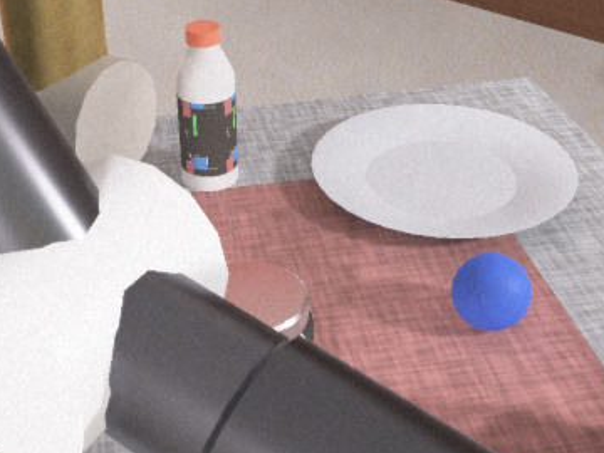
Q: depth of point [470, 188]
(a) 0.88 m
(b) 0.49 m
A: (a) 0.88 m
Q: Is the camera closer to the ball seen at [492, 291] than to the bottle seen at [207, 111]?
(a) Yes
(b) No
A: (a) Yes
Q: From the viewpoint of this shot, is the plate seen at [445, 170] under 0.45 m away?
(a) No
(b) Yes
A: (a) No
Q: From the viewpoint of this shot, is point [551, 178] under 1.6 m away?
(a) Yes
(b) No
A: (a) Yes
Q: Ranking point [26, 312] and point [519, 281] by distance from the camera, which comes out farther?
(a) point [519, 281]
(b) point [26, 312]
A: (a) point [519, 281]
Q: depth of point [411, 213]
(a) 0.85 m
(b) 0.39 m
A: (a) 0.85 m
